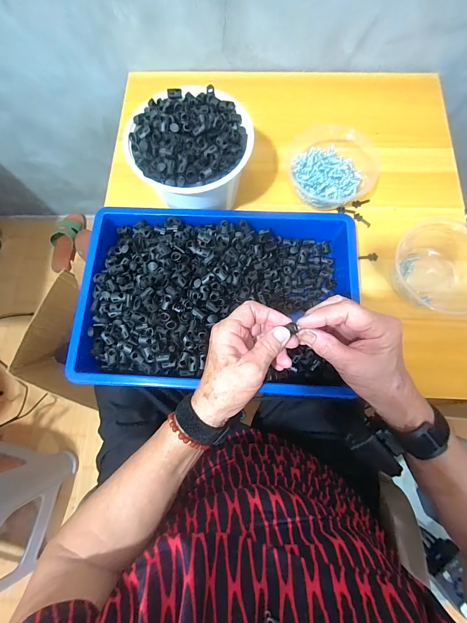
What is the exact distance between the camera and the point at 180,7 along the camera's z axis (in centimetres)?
45.7

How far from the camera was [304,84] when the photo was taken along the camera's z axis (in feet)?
1.79

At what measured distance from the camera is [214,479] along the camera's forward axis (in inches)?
14.24

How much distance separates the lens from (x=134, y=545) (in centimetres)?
28.4

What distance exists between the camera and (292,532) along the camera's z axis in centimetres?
27.0

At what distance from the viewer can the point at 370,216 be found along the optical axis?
45.9 centimetres

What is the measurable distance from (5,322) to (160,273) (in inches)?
36.71

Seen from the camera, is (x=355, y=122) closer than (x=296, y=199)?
No

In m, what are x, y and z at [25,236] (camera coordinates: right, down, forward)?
(-0.773, -0.278, 1.040)

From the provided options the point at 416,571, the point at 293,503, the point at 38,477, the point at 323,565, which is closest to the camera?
the point at 323,565

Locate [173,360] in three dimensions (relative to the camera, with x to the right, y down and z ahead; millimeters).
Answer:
(-76, 62, 354)

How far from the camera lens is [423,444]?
0.925 feet

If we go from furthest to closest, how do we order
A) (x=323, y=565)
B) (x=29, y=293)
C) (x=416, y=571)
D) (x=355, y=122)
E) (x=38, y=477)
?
1. (x=29, y=293)
2. (x=38, y=477)
3. (x=355, y=122)
4. (x=416, y=571)
5. (x=323, y=565)

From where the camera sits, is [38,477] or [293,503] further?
[38,477]

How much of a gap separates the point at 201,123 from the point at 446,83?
21.72 inches

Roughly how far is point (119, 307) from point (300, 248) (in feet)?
0.90

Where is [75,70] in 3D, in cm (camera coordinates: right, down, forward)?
(-31.6, -48.3, 56.2)

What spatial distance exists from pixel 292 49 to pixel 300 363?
568 mm

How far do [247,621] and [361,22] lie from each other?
775 mm

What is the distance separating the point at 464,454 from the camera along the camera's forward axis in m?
0.29

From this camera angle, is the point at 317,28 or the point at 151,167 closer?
the point at 151,167

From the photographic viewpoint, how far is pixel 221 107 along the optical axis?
377 millimetres

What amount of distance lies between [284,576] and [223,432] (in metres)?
0.13
